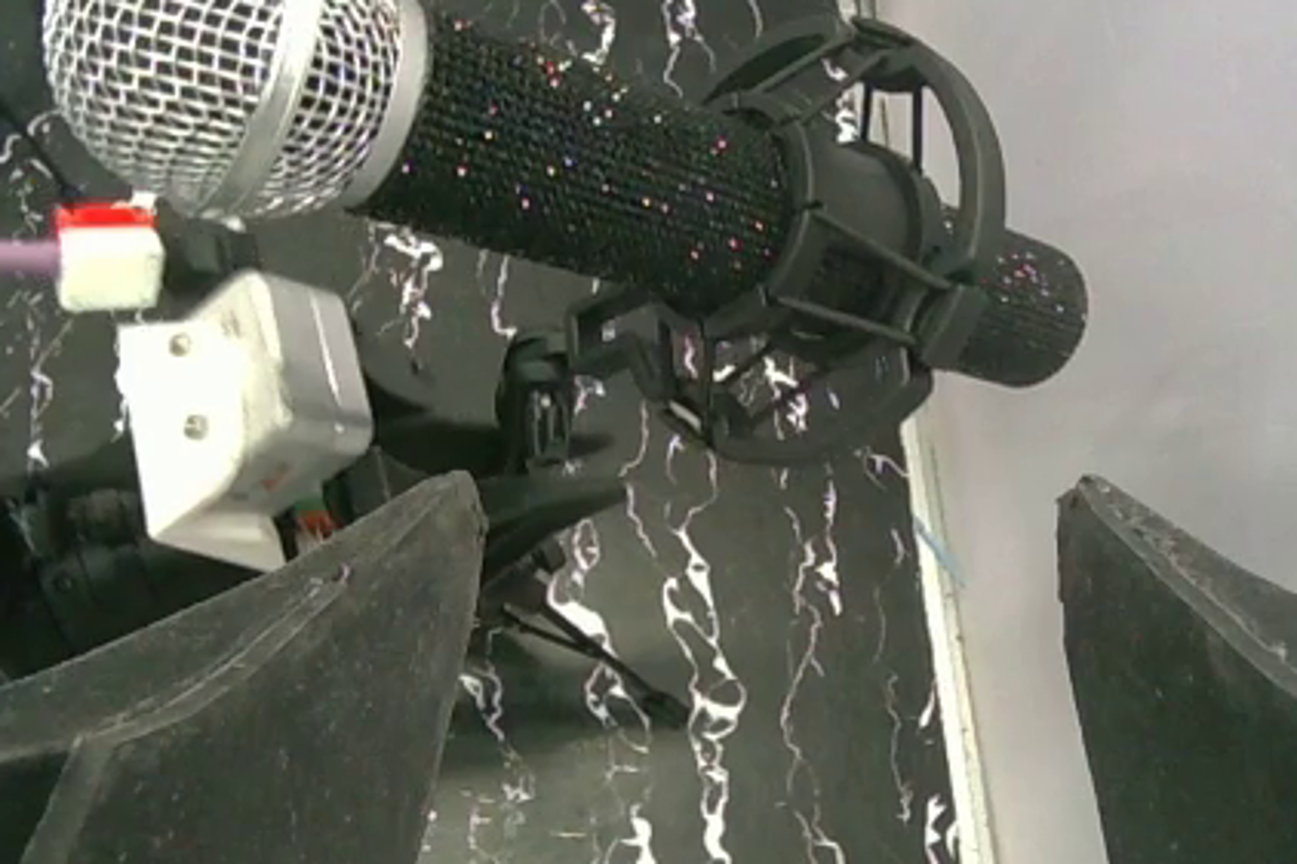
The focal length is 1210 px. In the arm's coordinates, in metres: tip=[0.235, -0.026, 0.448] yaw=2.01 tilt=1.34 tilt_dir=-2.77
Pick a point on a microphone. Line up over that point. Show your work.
Microphone: pixel (238, 63)
Going straight down, the gripper lands at: (518, 825)
Error right in the picture ≈ -0.077 m
Error up in the picture ≈ 0.071 m
Picture right, in the arm's axes = (cos(yaw), sin(yaw)) = (cos(2.01), sin(2.01)) = (-0.425, 0.905)
Picture up, in the arm's axes = (-sin(yaw), cos(yaw)) = (-0.905, -0.425)
Move = error right × picture right + error up × picture up = -0.077 × (-0.425, 0.905) + 0.071 × (-0.905, -0.425) = (-0.032, -0.100) m
New position = tip + move = (0.235, -0.026) + (-0.032, -0.100) = (0.203, -0.126) m
Length of the move = √((-0.032)² + (-0.100)²) = 0.105 m
Lined up already (within 0.02 m)? 0.105 ≥ 0.02, so no
